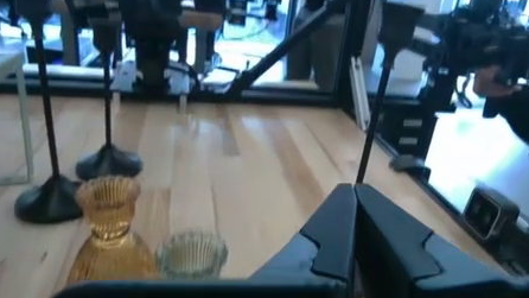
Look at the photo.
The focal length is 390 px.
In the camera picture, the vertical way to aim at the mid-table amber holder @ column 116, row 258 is down.
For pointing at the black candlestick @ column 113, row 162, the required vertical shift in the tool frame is down.
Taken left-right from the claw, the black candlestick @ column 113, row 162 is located 26 centimeters left.
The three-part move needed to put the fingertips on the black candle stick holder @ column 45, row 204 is 28 centimeters left, 13 centimeters down and 22 centimeters forward.
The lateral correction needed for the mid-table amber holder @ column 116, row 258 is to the left.
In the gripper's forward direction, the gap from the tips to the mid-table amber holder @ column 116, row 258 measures 13 centimeters.
